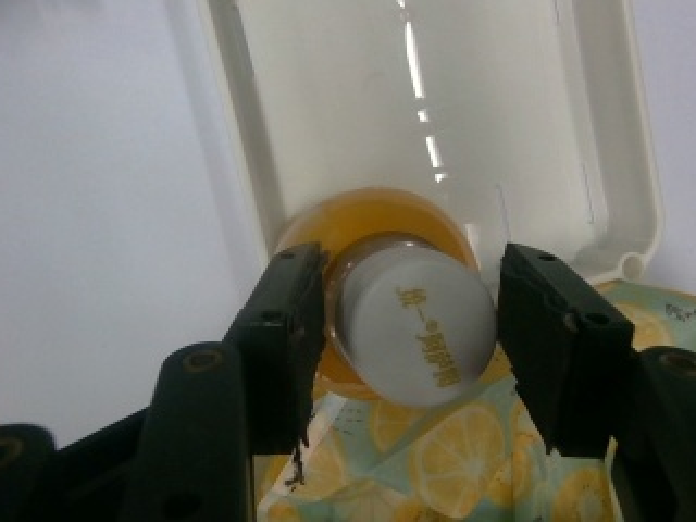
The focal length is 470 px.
Input: what depth is the spot at [177, 40] at
(in centimeters) Answer in a sentence.
Output: Relative to the camera, the spot at [177, 40] sits at a depth of 23.4 cm.
Input: Estimate the real-world distance between the spot at [653, 88] and the spot at [177, 40]. (in centimeters) Answer in a sentence.
Output: The real-world distance between the spot at [653, 88] and the spot at [177, 40] is approximately 27.0 cm.
Input: How far away does the spot at [527, 83] sit from the point where this was shot in centimeters? Answer in a sentence.
Output: Looking through the camera, the spot at [527, 83] is about 25.9 cm away.
Input: Give the depth of the spot at [364, 101] relative to the camera. (in centimeters) Answer in a sentence.
Output: From where the picture was taken, the spot at [364, 101] is about 24.7 cm away.
Input: Could you work out the distance between the spot at [383, 277] and the spot at [364, 101] in centimeters? Answer in a sentence.
Output: The estimated distance from the spot at [364, 101] to the spot at [383, 277] is 17.9 cm.
Input: what depth is the spot at [383, 277] at
(in centimeters) Answer in a sentence.
Output: The range from the camera to the spot at [383, 277] is 9.0 cm.
Input: The spot at [653, 88] and the spot at [125, 444]: which one is nearer to the camera? Answer in a sentence.
Output: Weighing the spot at [653, 88] against the spot at [125, 444] for camera distance, the nearer is the spot at [125, 444].
